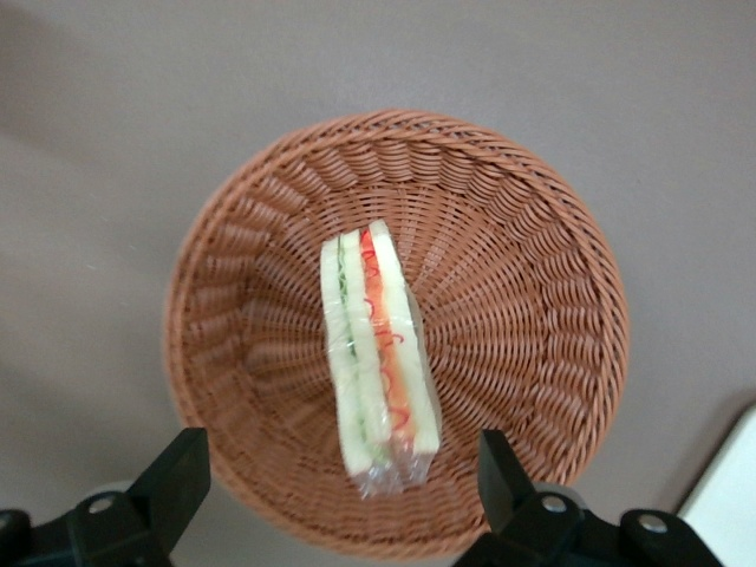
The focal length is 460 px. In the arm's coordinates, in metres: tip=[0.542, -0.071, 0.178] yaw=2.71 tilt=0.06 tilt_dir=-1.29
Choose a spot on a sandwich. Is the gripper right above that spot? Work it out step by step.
Sandwich: pixel (372, 356)
Going straight down, the gripper lands at: (362, 373)
Offset right in the picture ≈ 0.005 m
Offset up in the picture ≈ 0.008 m
Picture right, in the arm's axes = (cos(yaw), sin(yaw)) = (cos(2.71), sin(2.71)) = (-0.908, 0.418)
Picture up, in the arm's axes = (-sin(yaw), cos(yaw)) = (-0.418, -0.908)
Move = offset right × picture right + offset up × picture up = 0.005 × (-0.908, 0.418) + 0.008 × (-0.418, -0.908) = (-0.008, -0.005) m
New position = tip + move = (0.542, -0.071) + (-0.008, -0.005) = (0.534, -0.076) m
Distance to move = √((-0.008)² + (-0.005)²) = 0.009 m
Lined up (within 0.02 m)? 0.009 < 0.02, so yes
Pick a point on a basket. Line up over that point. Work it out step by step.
Basket: pixel (532, 320)
Going straight down, the gripper lands at: (362, 373)
Offset right in the picture ≈ 0.112 m
Offset up in the picture ≈ 0.010 m
Picture right, in the arm's axes = (cos(yaw), sin(yaw)) = (cos(2.71), sin(2.71)) = (-0.908, 0.418)
Picture up, in the arm's axes = (-sin(yaw), cos(yaw)) = (-0.418, -0.908)
Move = offset right × picture right + offset up × picture up = 0.112 × (-0.908, 0.418) + 0.010 × (-0.418, -0.908) = (-0.106, 0.038) m
New position = tip + move = (0.542, -0.071) + (-0.106, 0.038) = (0.436, -0.033) m
Distance to move = √((-0.106)² + 0.038²) = 0.113 m
Lined up already (within 0.02 m)? 0.113 ≥ 0.02, so no
